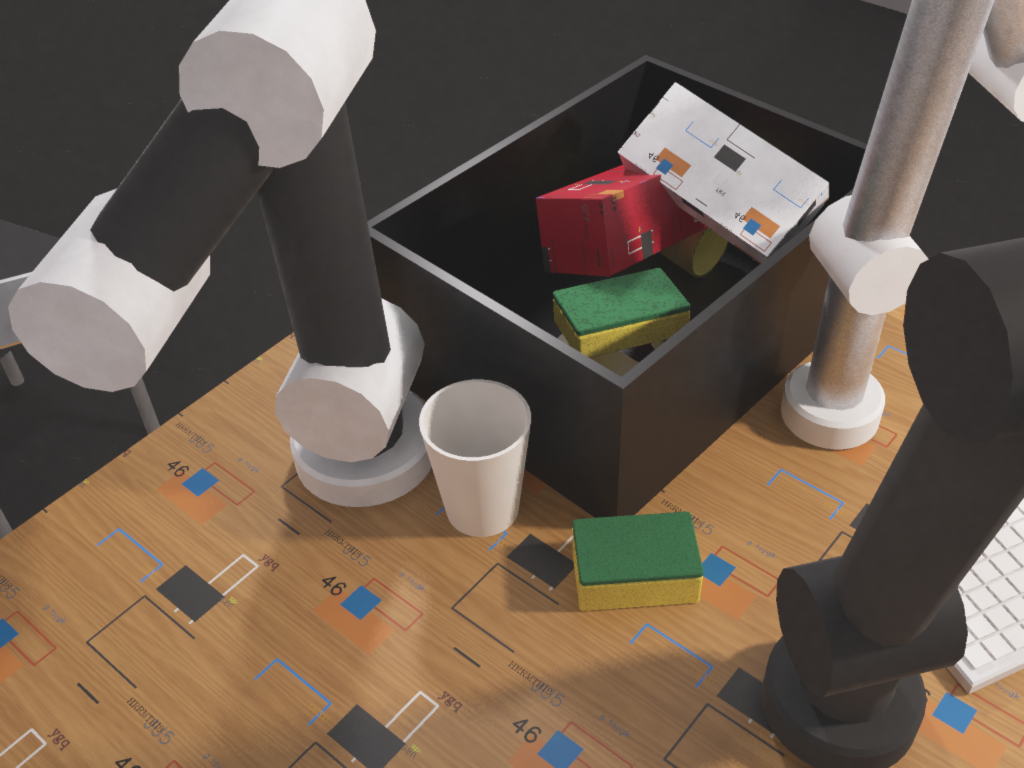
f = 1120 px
<question>From the camera, how far is the sponge at 620,312, in inches?</question>
<answer>36.5 inches.</answer>
<question>how far away is the cup at 477,432 from the camera in this shot
(in inches)</question>
<answer>37.4 inches.</answer>
<question>Ranking the box at 609,223 and the point at 547,277 by distance from the camera, which comes out farther?</question>
<answer>The point at 547,277.</answer>
<question>Which sits in front relative to the camera, the point at 662,392 or the point at 555,57?</question>
<answer>The point at 662,392.</answer>
<question>Check whether the distance from the camera to the point at 327,358 is below 10 inches. Return a boolean.</question>
<answer>False</answer>
<question>checking depth order, the point at 490,382 or the point at 527,231 nearer the camera?</question>
<answer>The point at 490,382.</answer>
